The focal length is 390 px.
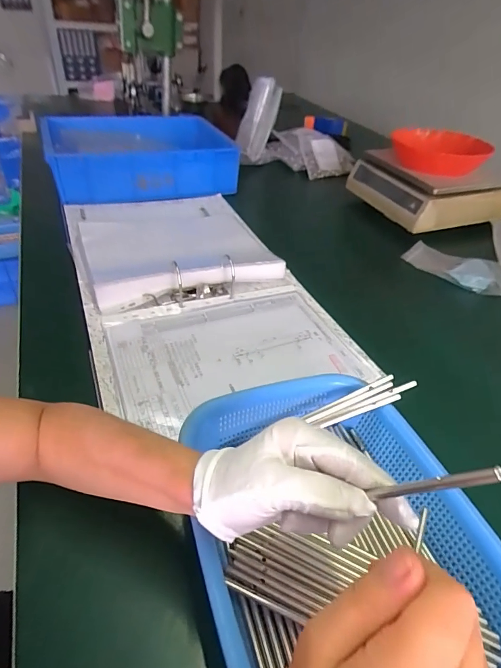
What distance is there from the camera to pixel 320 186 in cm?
106.9

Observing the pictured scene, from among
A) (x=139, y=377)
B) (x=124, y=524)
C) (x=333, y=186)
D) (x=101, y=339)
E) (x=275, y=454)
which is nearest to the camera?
(x=275, y=454)

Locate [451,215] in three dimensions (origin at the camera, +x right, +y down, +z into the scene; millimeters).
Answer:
(415, -245, 798)

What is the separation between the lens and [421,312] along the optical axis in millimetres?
724

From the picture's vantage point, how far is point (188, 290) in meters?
0.59

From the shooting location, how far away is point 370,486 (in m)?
0.21

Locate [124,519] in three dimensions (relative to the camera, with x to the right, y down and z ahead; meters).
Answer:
(-0.116, 0.171, 0.357)

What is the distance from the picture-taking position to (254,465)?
221 millimetres

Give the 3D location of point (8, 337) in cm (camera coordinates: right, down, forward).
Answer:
(-94.2, 1.4, 150.9)

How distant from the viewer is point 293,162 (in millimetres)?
1046

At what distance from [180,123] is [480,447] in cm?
93.9

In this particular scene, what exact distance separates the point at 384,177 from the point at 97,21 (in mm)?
2140

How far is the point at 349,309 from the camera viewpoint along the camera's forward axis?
0.79m

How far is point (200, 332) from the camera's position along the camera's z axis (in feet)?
1.75

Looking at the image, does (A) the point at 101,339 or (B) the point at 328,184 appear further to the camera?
(B) the point at 328,184

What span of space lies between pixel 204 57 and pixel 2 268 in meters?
1.34

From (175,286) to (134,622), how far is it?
40.2 cm

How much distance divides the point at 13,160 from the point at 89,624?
191.4cm

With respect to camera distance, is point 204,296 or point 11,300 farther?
point 11,300

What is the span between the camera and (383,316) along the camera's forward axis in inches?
29.44

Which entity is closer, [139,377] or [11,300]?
[139,377]

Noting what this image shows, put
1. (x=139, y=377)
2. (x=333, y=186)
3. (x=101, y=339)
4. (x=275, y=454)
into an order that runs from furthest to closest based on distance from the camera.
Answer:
(x=333, y=186)
(x=101, y=339)
(x=139, y=377)
(x=275, y=454)

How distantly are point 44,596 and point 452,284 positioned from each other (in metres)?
0.72
